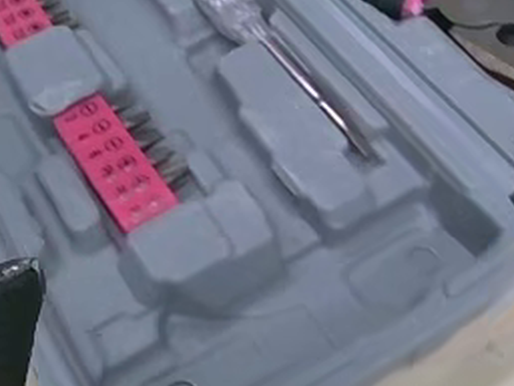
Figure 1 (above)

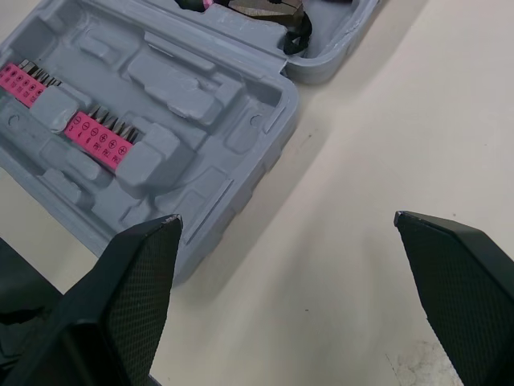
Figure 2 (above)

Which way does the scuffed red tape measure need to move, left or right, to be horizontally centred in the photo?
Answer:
right
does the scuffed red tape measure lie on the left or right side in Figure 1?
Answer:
left
